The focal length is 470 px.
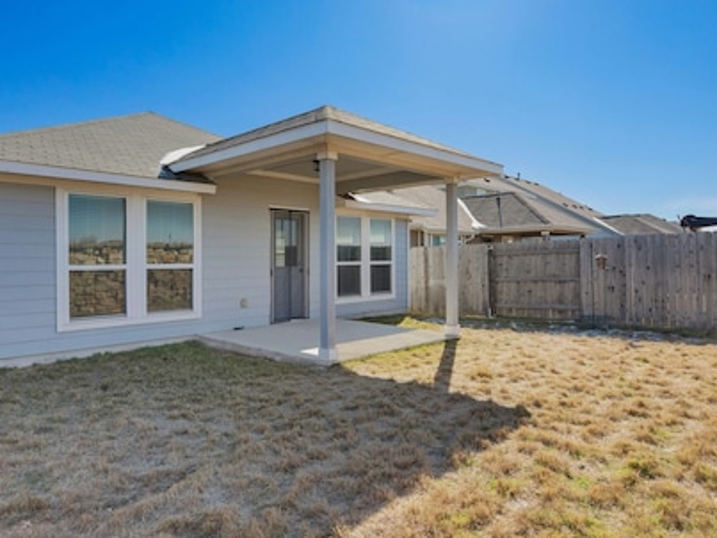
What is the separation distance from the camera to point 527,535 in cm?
246

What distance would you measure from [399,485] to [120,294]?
5398mm

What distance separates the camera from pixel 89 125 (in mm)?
8066

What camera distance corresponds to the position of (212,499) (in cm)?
278

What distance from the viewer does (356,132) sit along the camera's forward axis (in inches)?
222

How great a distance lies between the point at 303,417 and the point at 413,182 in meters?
5.73

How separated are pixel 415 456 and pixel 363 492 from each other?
62cm

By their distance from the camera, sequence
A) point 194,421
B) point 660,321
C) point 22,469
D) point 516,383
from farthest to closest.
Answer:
point 660,321 → point 516,383 → point 194,421 → point 22,469

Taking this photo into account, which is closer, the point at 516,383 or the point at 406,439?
the point at 406,439

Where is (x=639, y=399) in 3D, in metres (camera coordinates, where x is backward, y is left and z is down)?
(-4.76, -2.68, 1.25)

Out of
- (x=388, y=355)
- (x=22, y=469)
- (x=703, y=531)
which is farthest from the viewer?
(x=388, y=355)

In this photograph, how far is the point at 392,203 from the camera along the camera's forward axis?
10980 mm

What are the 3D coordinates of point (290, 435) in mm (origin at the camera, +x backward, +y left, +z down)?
(-3777, 549, 1323)

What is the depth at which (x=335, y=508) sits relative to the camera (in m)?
2.70

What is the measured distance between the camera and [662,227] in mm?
28371

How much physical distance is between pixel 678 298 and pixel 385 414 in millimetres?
7569

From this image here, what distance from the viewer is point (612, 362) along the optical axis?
21.1 ft

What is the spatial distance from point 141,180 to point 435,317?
7.36 metres

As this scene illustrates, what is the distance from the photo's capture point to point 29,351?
19.4 ft

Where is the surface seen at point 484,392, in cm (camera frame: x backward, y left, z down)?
(-503, -129, 128)

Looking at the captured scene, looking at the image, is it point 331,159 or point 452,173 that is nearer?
point 331,159

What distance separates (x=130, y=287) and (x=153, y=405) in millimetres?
2791
